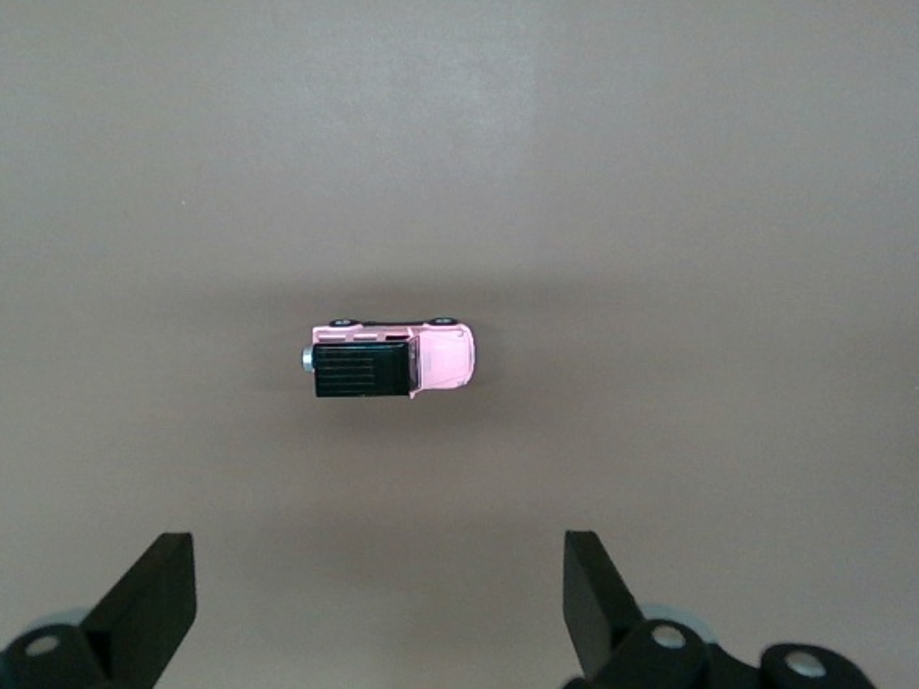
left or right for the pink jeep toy left
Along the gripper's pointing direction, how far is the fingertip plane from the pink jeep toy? about 29.6 centimetres
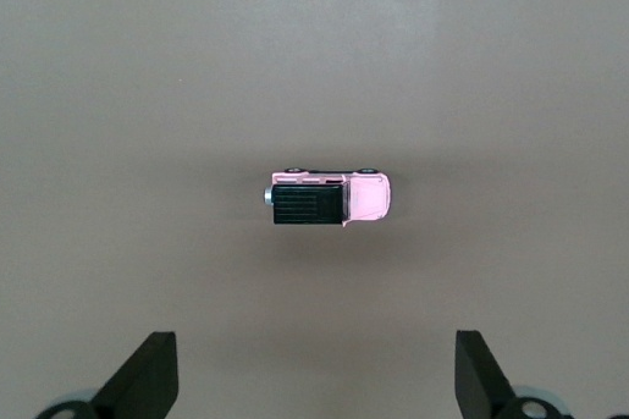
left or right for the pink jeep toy left
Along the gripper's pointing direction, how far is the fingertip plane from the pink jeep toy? about 31.1 centimetres
